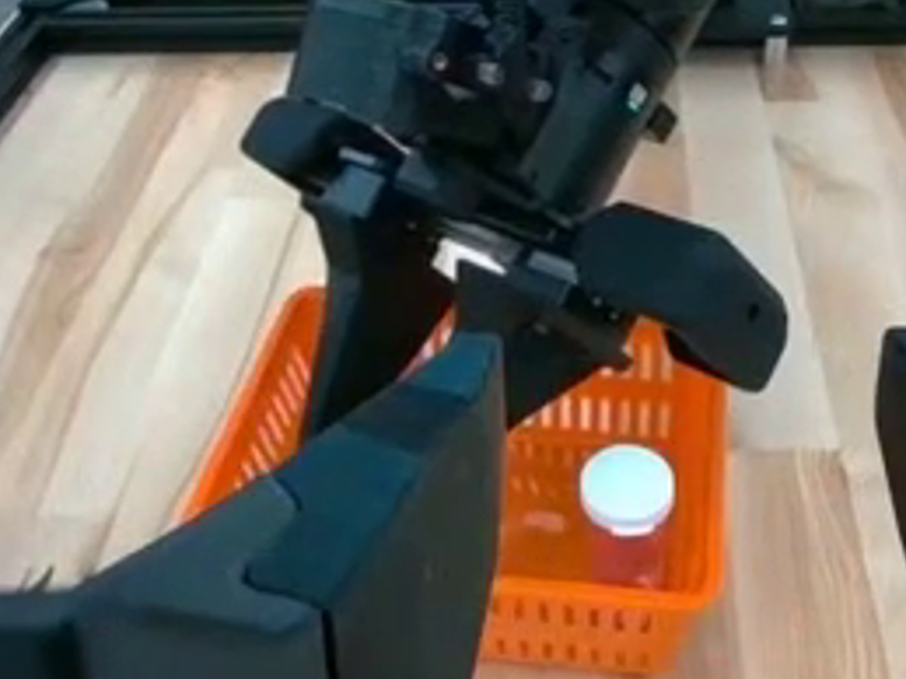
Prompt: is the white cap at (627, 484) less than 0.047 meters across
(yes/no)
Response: Yes

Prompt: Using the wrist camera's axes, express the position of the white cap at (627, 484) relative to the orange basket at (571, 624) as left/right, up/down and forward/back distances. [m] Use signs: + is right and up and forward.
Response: (0.016, 0.039, 0.002)

